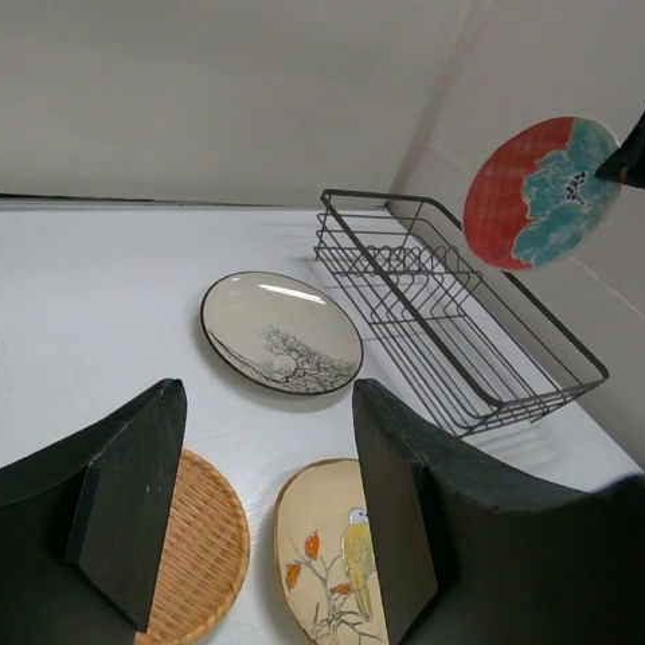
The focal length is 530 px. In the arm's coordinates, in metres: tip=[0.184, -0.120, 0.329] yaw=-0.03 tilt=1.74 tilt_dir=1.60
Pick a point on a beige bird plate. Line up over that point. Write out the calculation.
Beige bird plate: at (324, 547)
Going straight down, the gripper lands: below the picture
Offset right in the picture ~ 0.152 m
Offset up in the picture ~ 0.127 m
Picture right, in the arm's axes = (cos(yaw), sin(yaw)) = (cos(-0.03), sin(-0.03)) = (1.000, -0.030)
Picture up, in the arm's axes = (-sin(yaw), cos(yaw)) = (0.030, 1.000)
Move = offset right * picture right + offset up * picture up = 0.152 * (1.000, -0.030) + 0.127 * (0.030, 1.000) = (0.156, 0.122) m
Target = tip + move = (0.184, -0.120) + (0.156, 0.122) = (0.340, 0.002) m
Distance to move = sqrt(0.156**2 + 0.122**2) = 0.198 m
Lined up before the move (within 0.02 m)? 0.198 >= 0.02, so no
